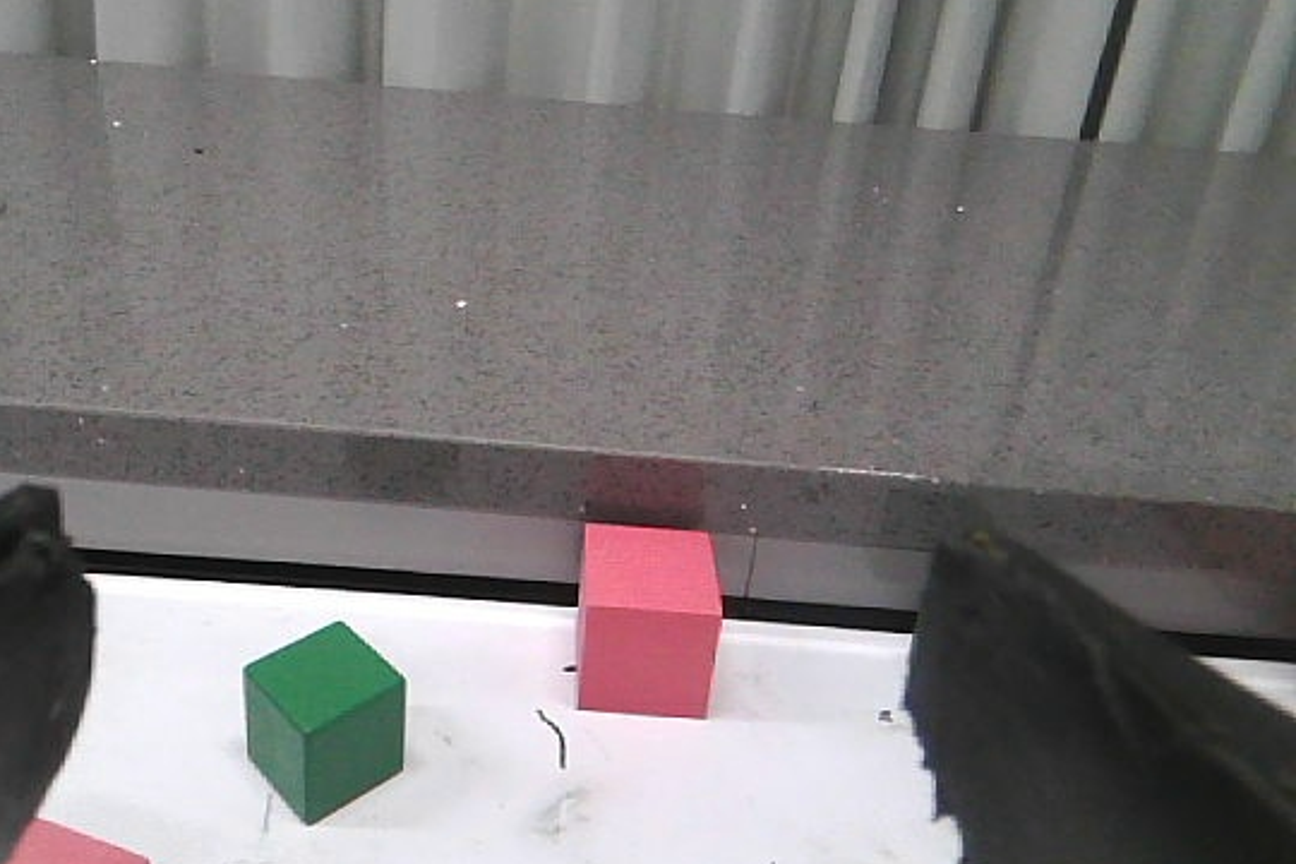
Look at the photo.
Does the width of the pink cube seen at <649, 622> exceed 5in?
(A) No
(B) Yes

(A)

